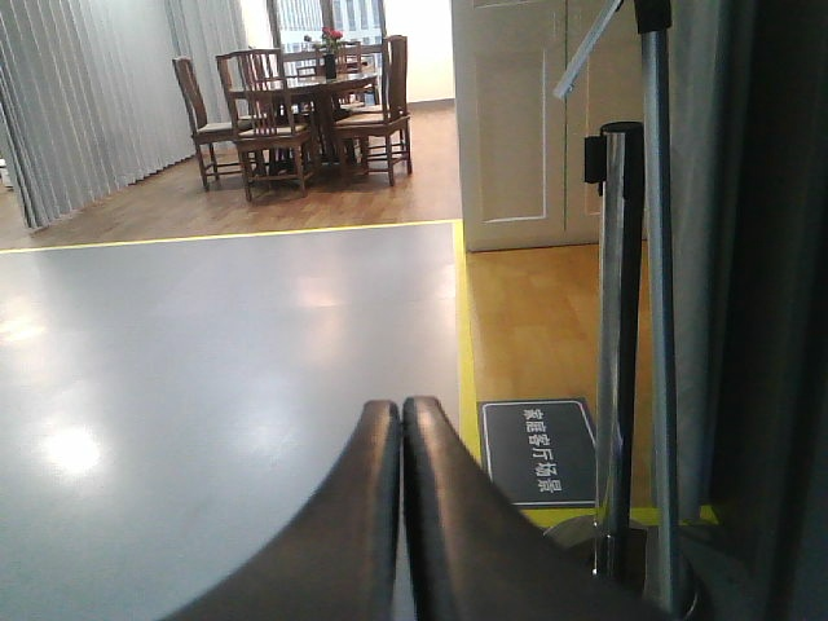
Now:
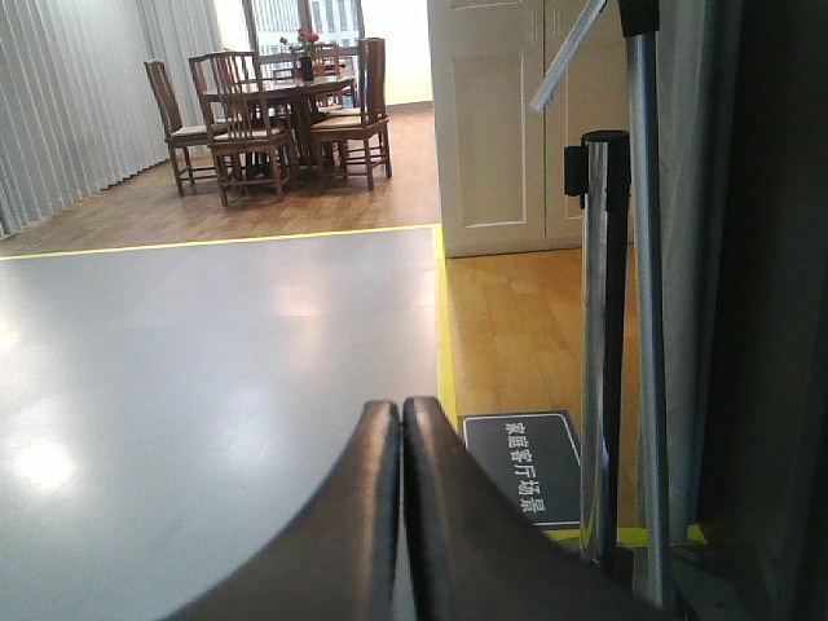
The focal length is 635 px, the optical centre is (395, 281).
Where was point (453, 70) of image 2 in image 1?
[475, 67]
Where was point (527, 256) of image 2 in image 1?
[546, 251]
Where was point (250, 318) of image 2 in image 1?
[275, 308]
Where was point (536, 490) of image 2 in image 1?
[553, 472]
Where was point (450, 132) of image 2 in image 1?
[472, 128]
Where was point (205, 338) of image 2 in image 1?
[231, 326]
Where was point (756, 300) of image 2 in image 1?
[766, 286]
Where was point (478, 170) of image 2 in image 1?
[498, 165]
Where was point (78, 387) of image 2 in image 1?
[111, 371]
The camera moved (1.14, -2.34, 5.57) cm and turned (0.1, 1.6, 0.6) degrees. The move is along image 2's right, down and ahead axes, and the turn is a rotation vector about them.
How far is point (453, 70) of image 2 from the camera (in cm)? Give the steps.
In image 1: (475, 67)
Lens distortion: small
Corrected for the turn = (475, 67) rotated by (-0.1, -1.6, -0.6) degrees = (455, 68)
Disparity in x = 455 - 453 = 2 px, too small to triangulate
Depth by eye ≈ 259.3 cm
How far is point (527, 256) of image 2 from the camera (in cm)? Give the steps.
In image 1: (546, 251)
Lens distortion: small
Corrected for the turn = (546, 251) rotated by (-0.1, -1.6, -0.6) degrees = (527, 251)
Disparity in y = 251 - 256 = -5 px, too small to triangulate
Depth by eye ≈ 275.5 cm
